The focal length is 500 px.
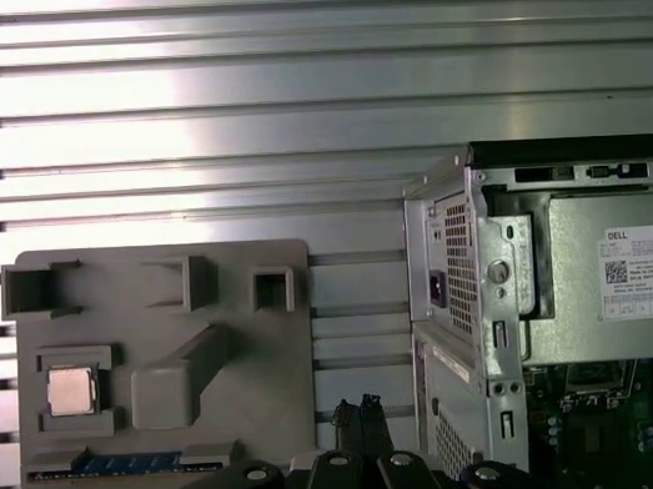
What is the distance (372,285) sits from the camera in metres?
0.382

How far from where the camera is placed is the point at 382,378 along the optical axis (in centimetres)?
38.1

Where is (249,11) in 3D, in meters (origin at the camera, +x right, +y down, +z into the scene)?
(-0.061, -0.183, 0.381)

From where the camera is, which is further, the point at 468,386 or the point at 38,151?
the point at 38,151

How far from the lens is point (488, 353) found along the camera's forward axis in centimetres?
21.0

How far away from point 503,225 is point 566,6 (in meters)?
0.279

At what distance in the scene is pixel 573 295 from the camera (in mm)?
224

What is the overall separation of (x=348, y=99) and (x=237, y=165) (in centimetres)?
10.1

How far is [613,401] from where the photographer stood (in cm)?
36.5

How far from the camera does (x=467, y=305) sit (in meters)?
0.278

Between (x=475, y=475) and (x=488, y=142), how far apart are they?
0.146 m

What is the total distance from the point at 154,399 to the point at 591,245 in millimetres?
215

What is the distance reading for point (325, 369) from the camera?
1.248ft

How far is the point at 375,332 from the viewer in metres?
0.382

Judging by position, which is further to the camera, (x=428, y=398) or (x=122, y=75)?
(x=122, y=75)

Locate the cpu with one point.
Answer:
[71, 392]

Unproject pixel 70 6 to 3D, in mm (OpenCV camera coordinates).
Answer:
(-200, -186, 378)

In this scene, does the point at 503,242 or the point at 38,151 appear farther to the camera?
the point at 38,151
